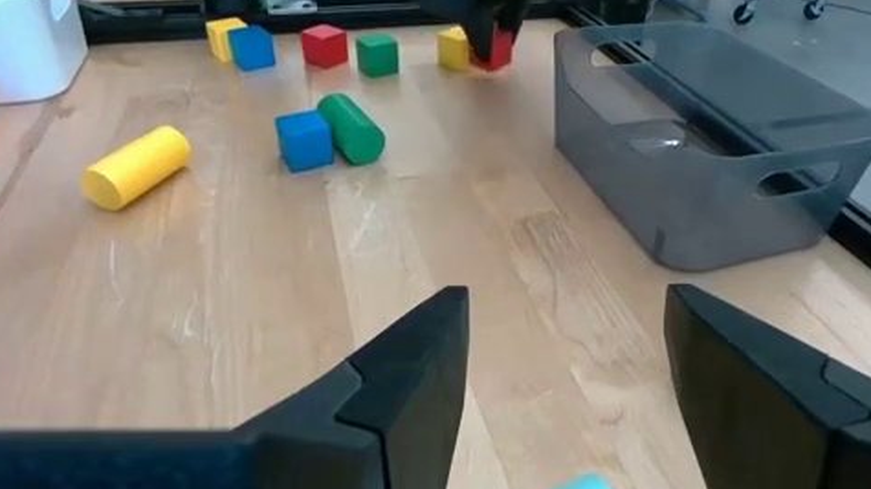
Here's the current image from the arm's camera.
- Let's figure out how wide the blue cube at column 301, row 129 is.
- 0.033 metres
- Let's figure out how wide the yellow cylinder at column 138, row 165 is.
- 0.030 metres
- Let's figure out how wide the grey bin at column 668, row 123 is.
- 0.202 metres
- What's the span of the yellow cylinder at column 138, row 165 along its longest direction?
- 0.067 metres
- hey which is further back, the green cylinder at column 358, row 138 or the green block at column 374, row 46
- the green block
- Now determine: the yellow cylinder at column 138, row 165 or the grey bin at column 668, row 123, which is farther from the camera?
- the grey bin
